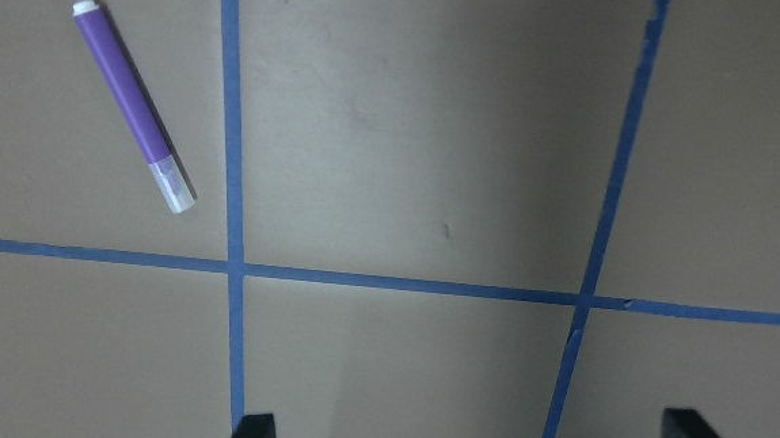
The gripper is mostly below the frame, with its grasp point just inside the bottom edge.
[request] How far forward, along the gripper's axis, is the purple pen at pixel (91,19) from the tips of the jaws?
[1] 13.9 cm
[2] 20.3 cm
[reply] 2
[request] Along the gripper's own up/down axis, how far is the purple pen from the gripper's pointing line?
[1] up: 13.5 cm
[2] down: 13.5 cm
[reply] 1
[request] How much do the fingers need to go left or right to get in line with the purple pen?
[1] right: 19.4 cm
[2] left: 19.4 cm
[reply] 2
